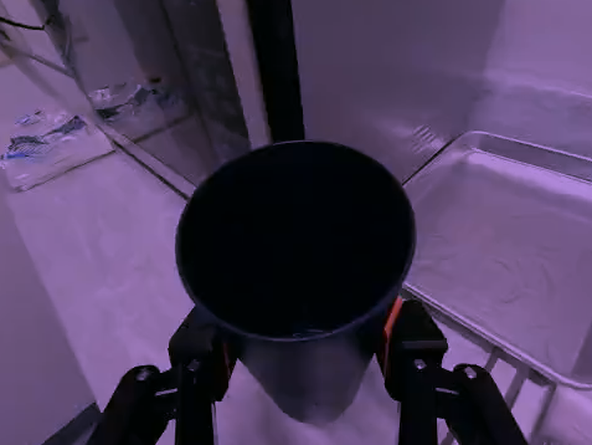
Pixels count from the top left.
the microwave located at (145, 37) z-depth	24.1 cm
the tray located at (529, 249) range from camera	31.7 cm
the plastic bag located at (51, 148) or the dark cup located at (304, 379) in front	the dark cup
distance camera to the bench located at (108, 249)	40.3 cm
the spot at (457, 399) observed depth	10.8 cm
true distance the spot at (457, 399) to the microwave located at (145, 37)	30.7 cm
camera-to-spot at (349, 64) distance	20.9 cm
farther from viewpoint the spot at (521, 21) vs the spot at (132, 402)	the spot at (521, 21)
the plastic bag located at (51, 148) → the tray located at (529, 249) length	74.4 cm
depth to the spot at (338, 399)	14.8 cm
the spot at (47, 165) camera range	52.7 cm
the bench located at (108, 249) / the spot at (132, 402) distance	35.4 cm
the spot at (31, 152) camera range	53.1 cm
